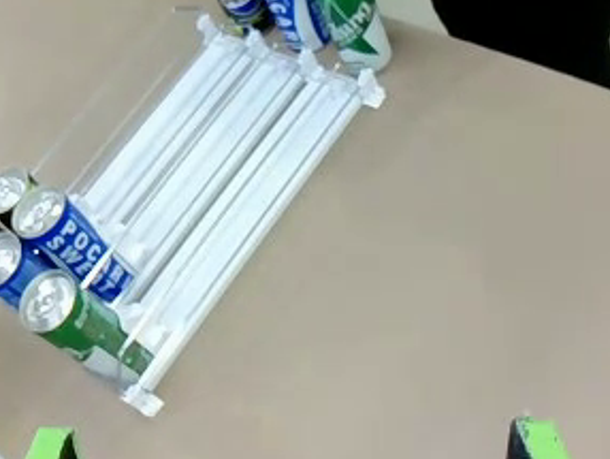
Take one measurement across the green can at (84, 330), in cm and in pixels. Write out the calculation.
Actual size ~ 4.6 cm
Edges: (71, 353), (101, 303)
Size in pixels = sqrt((101 - 71)**2 + (353 - 303)**2) = 58 px
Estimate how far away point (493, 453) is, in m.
0.550
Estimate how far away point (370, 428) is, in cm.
59.0
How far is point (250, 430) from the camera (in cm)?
61.8
